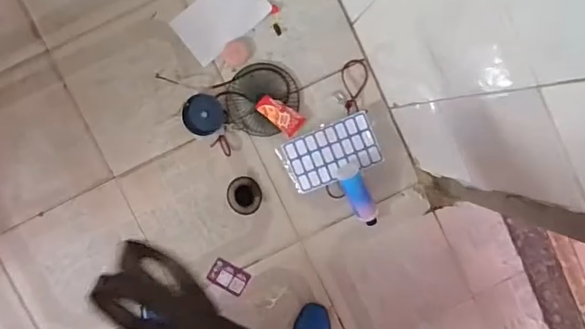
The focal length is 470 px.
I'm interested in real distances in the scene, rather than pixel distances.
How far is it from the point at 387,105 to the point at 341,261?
1.178 ft

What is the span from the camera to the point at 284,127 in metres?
1.001

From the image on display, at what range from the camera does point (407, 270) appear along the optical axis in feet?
3.469

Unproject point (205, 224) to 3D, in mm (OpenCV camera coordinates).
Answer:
(-189, 130, 1011)

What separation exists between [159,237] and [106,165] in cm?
19.2

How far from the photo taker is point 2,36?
0.961m

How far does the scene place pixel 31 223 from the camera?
1006mm

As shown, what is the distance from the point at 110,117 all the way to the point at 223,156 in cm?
25.3

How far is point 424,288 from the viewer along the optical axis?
3.479 ft

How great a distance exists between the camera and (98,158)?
100.4 centimetres

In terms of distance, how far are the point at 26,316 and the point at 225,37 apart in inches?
29.08

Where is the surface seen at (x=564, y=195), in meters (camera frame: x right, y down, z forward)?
(0.312, 0.036, 0.544)

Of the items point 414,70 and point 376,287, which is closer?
point 414,70

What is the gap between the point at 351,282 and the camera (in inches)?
41.25

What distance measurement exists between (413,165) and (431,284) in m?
0.272

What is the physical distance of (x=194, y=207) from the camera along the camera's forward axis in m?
1.007

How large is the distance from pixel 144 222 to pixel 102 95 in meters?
0.284

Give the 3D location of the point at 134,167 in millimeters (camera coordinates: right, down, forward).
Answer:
(-341, 7, 1006)

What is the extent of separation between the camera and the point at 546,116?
50.5 centimetres
